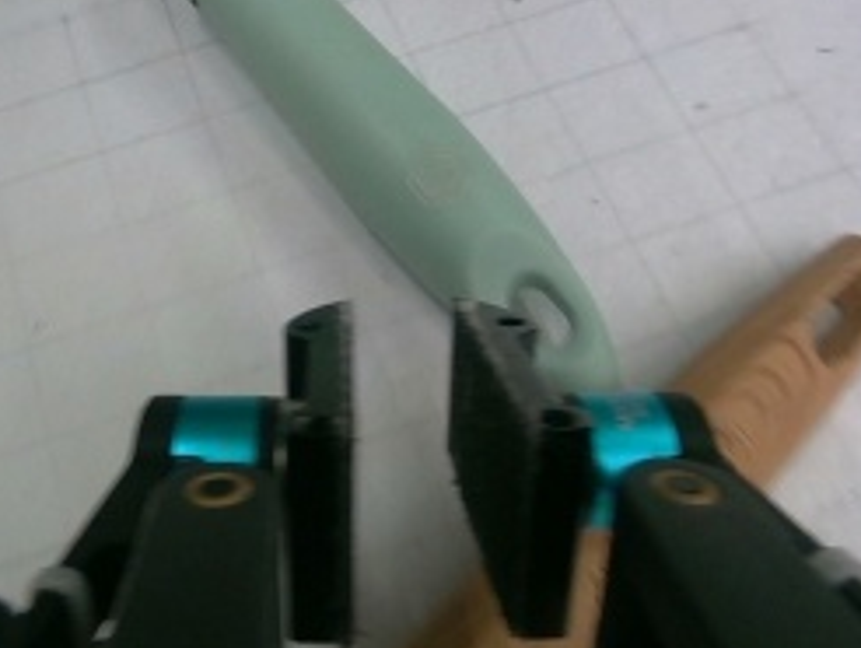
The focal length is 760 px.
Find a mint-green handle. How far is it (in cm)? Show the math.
Location: (414, 173)
Endpoints: (341, 189), (441, 106)
Apparent span = √((441 − 341)² + (189 − 106)²) = 130 px
Physical span ≈ 2.4 cm
Distance = focal length × physical span / apparent span = 760 × 2.4 / 130 = 14.0 cm
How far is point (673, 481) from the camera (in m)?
0.069
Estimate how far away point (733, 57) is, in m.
0.164
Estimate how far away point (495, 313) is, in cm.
9.7
